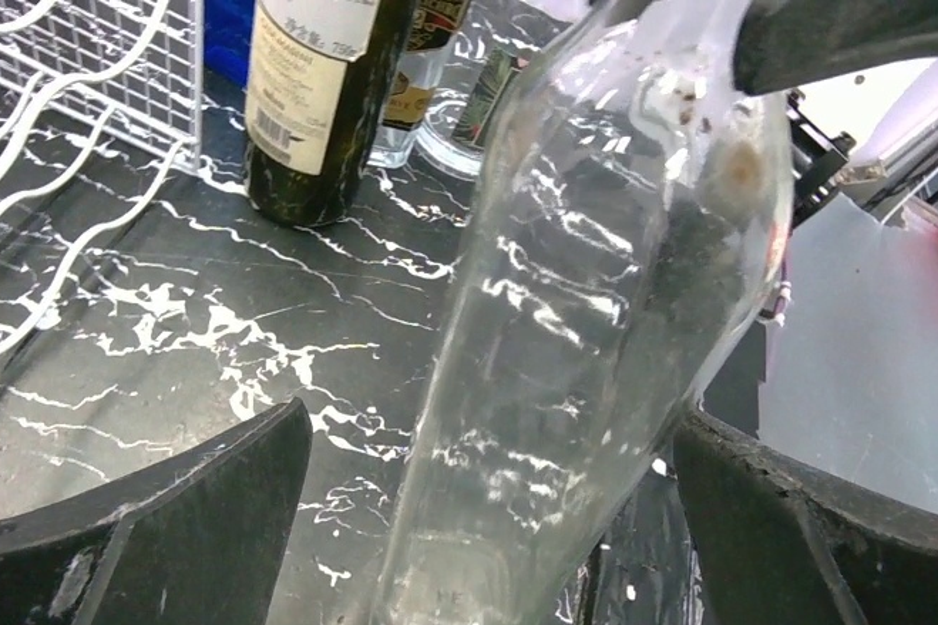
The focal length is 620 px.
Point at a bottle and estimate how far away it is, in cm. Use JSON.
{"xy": [325, 41], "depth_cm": 28.5}
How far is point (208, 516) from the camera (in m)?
0.101
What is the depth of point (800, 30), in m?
0.080
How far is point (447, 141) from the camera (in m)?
0.451
